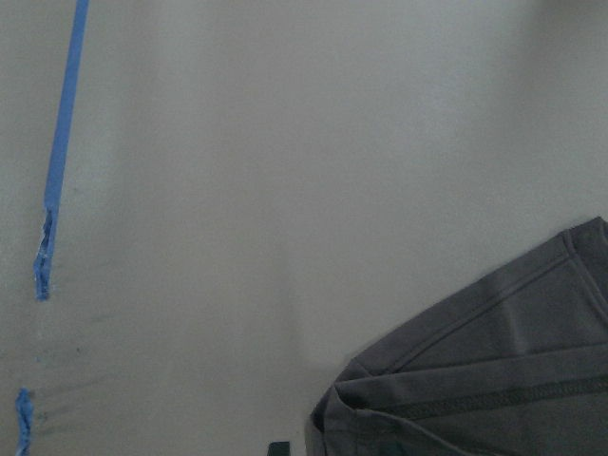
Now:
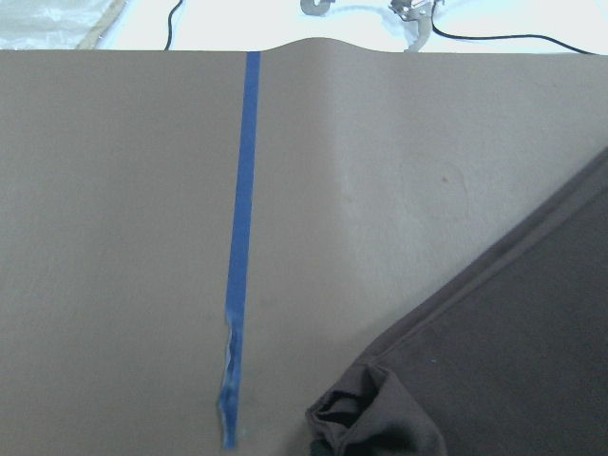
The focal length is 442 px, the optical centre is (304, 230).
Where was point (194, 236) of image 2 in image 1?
[22, 146]
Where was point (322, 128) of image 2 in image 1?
[143, 39]
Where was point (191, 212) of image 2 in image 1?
[20, 126]
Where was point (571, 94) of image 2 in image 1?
out of view
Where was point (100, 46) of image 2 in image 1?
out of view
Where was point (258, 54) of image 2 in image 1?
out of view
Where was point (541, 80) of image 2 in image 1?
out of view
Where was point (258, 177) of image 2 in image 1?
[82, 90]
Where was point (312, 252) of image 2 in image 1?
[123, 150]
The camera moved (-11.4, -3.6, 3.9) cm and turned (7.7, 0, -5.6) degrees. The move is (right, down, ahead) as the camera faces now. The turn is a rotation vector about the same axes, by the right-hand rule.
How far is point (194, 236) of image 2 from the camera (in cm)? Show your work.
Same point in image 1: (22, 146)
Lens distortion: small
Corrected for the turn = (22, 146) rotated by (-7.7, 0, 5.6) degrees = (34, 180)
Parallax in x = 34 - 194 = -160 px
Pixels from centre = 34 - 304 = -270 px
Depth = (focal length * move right - pixels from centre * move ahead) / parallax = (442 * (-11.4) - (-270) * 3.9) / (-160) = (-5038.8 - (-1053)) / (-160) = -3985.8 / (-160) = 24.9 cm
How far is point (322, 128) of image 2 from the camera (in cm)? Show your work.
Same point in image 1: (143, 39)
Lens distortion: small
Corrected for the turn = (143, 39) rotated by (-7.7, 0, 5.6) degrees = (166, 92)
Parallax in x = 166 - 322 = -156 px
Pixels from centre = 166 - 304 = -138 px
Depth = (focal length * move right - pixels from centre * move ahead) / parallax = (442 * (-11.4) - (-138) * 3.9) / (-156) = (-5038.8 - (-538.2)) / (-156) = -4500.6 / (-156) = 28.9 cm
